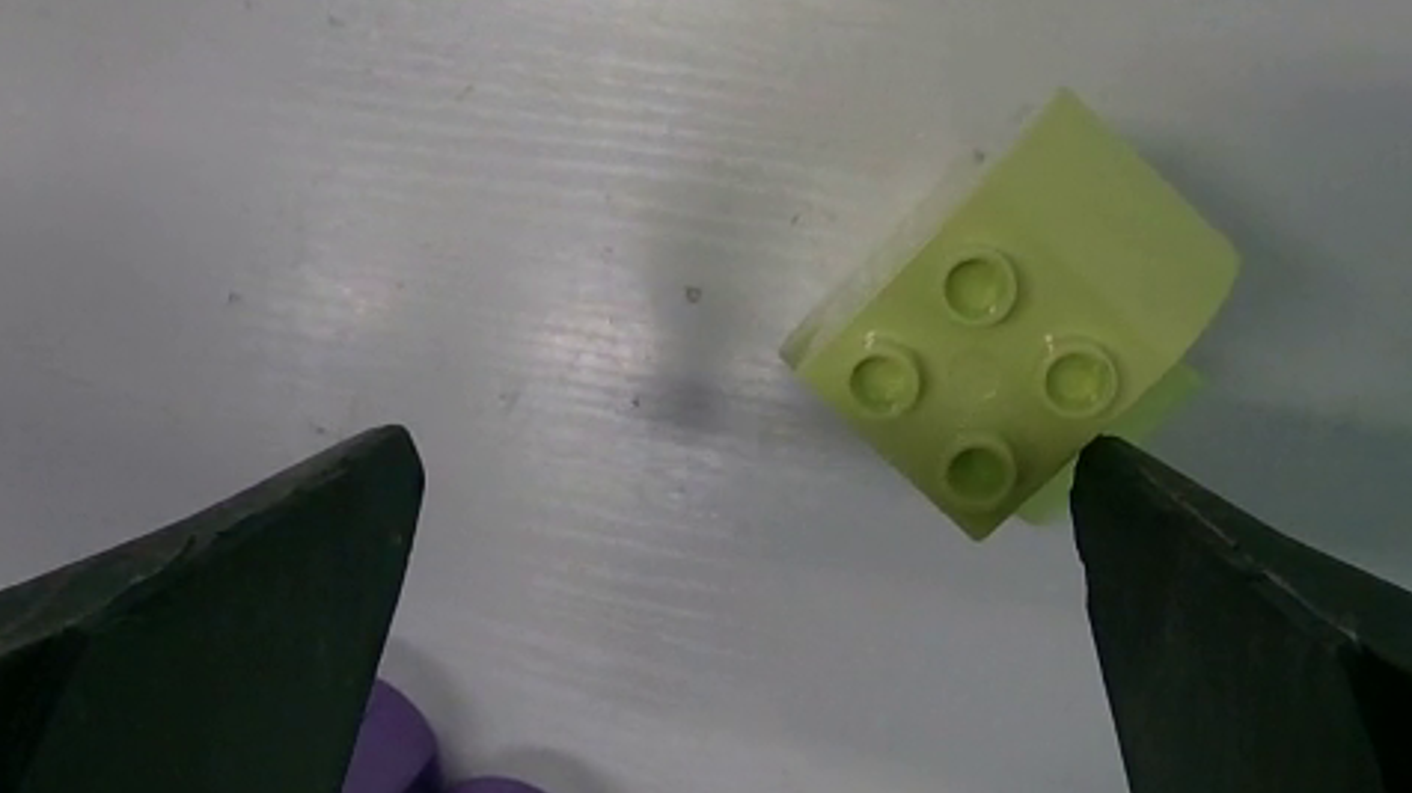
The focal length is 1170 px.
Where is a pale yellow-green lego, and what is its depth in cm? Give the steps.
Location: (1006, 331)
Edges: (888, 459), (1169, 185)
Size in the image = √((1169 - 888)² + (459 - 185)²) = 392 px
Physical size ≈ 5.2 cm
Depth = focal length × physical size / size in the image = 1170 × 5.2 / 392 = 15.5 cm
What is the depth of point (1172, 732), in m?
0.111
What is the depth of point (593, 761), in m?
0.224
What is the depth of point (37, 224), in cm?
21.6
